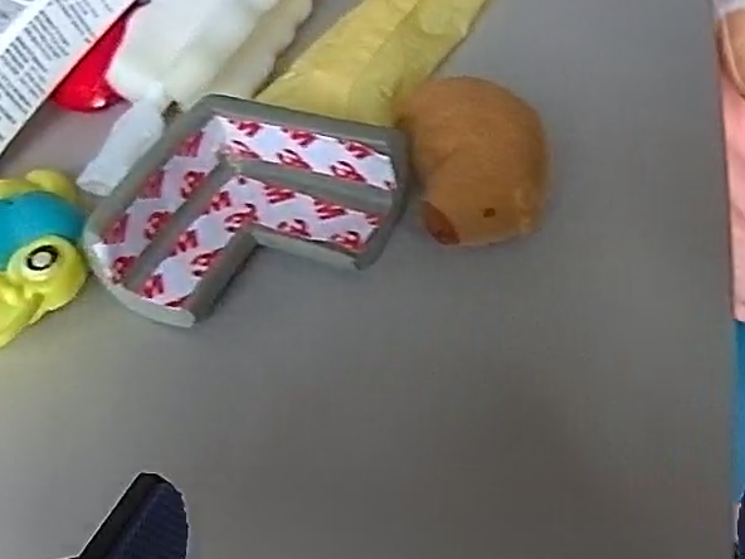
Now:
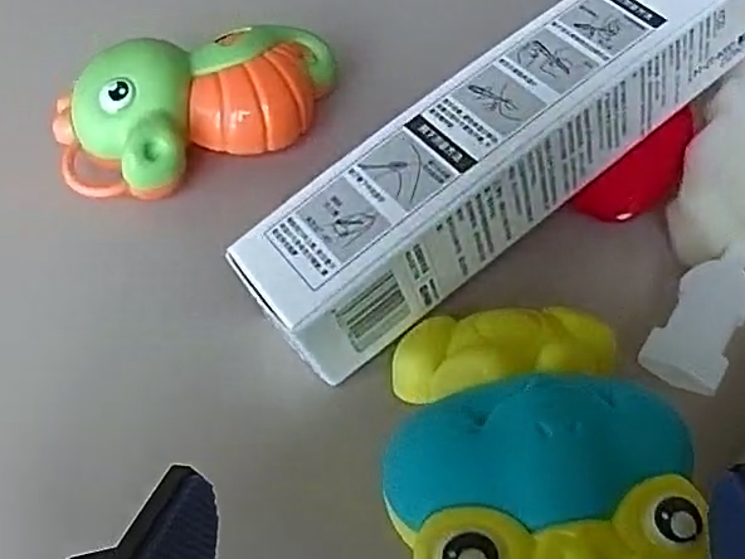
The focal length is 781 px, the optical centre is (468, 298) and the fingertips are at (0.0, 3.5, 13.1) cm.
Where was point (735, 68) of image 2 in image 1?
out of view
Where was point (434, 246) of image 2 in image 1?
out of view
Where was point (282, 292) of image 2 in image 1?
out of view
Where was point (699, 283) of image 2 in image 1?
[121, 125]
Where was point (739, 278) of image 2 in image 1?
[149, 112]
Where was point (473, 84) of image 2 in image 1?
out of view
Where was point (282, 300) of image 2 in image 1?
out of view
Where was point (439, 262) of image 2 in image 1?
out of view
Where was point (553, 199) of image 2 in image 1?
[26, 103]
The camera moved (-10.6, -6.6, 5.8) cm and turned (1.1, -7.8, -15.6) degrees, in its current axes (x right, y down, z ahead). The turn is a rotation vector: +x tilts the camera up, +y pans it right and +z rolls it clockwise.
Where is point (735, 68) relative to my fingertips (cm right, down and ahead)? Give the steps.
In image 1: out of view, so can't triangulate
Estimated depth: about 19.3 cm
Right of the camera: about 7.1 cm
Down from the camera: about -6.1 cm
From the fingertips = (right, down, depth) - fingertips = (7.1, -6.1, 19.3) - (0.0, 3.5, 13.1) = (7.1, -9.6, 6.2) cm
Is that point where the fingertips would close? no
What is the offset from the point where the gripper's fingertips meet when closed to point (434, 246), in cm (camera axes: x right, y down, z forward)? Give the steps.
In image 1: out of view, so can't triangulate
Estimated depth: about 15.0 cm
Right of the camera = (x - centre x) * depth / focal length = (434 - 468) * 15.0 / 781 = -0.7 cm
Down from the camera = (y - centre y) * depth / focal length = (246 - 298) * 15.0 / 781 = -1.0 cm
From the fingertips = (right, down, depth) - fingertips = (-0.7, -1.0, 15.0) - (0.0, 3.5, 13.1) = (-0.7, -4.5, 1.9) cm
Is that point where the fingertips would close? no
